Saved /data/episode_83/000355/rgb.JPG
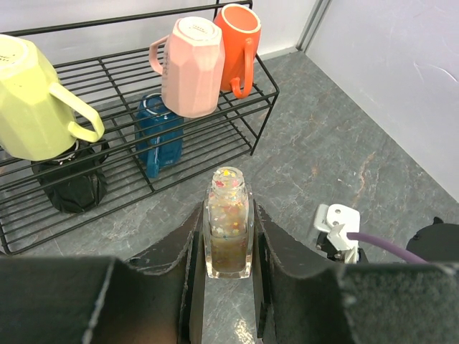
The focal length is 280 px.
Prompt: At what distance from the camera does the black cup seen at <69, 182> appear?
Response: 37 centimeters

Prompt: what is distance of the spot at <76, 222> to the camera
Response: 43 centimeters

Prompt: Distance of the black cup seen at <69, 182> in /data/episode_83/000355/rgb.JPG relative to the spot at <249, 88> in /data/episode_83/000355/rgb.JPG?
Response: 28 centimeters

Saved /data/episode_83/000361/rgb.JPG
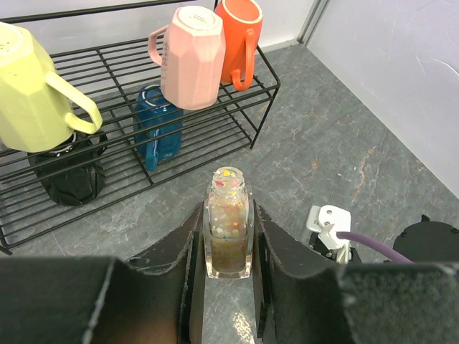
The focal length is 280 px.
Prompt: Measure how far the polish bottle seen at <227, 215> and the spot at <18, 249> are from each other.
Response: 41 centimeters

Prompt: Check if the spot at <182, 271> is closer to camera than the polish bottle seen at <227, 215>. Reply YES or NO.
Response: YES

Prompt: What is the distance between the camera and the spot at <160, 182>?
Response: 48 centimeters

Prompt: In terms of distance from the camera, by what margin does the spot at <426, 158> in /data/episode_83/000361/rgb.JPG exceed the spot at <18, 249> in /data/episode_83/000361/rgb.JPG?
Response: 29 centimeters

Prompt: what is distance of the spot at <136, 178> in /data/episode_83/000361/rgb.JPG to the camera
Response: 48 centimeters

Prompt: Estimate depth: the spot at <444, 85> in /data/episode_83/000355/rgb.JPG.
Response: 61 centimeters

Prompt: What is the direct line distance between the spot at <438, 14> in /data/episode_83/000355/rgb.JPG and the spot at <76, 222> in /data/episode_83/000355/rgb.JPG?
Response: 79 centimeters

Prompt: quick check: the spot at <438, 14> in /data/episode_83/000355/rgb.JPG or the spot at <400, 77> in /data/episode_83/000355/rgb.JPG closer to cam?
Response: the spot at <438, 14> in /data/episode_83/000355/rgb.JPG

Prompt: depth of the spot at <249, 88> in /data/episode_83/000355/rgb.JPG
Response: 41 centimeters

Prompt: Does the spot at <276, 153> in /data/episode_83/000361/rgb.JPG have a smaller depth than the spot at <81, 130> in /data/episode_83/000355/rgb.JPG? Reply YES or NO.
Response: NO

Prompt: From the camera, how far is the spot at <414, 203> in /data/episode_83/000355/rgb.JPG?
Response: 61 centimeters

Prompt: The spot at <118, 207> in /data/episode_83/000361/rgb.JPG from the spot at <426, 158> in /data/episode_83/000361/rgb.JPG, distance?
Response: 70 centimeters

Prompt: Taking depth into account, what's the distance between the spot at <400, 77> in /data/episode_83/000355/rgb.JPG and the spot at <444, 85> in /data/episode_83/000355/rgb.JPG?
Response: 10 centimeters

